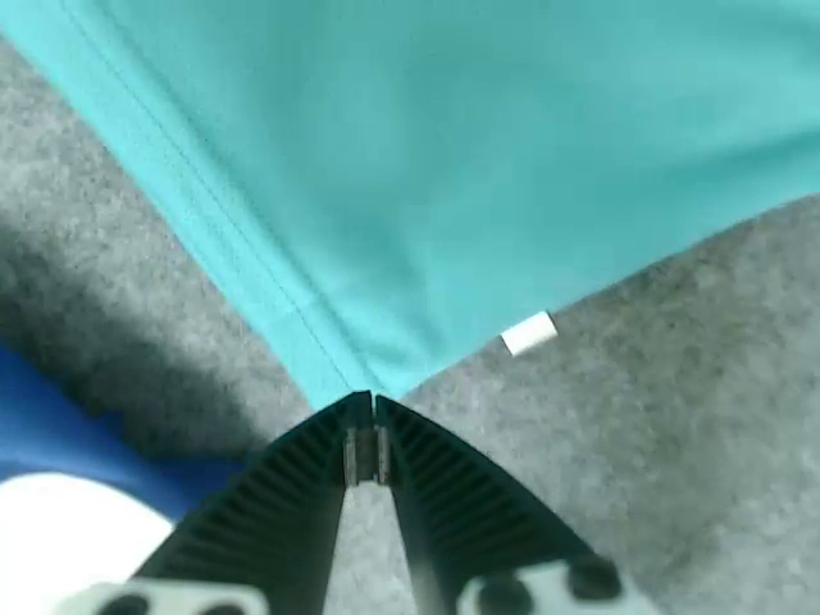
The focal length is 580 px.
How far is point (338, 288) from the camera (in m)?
0.16
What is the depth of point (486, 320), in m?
0.17
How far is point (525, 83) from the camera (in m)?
0.14
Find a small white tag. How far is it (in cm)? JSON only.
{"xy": [528, 333], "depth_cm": 16.9}
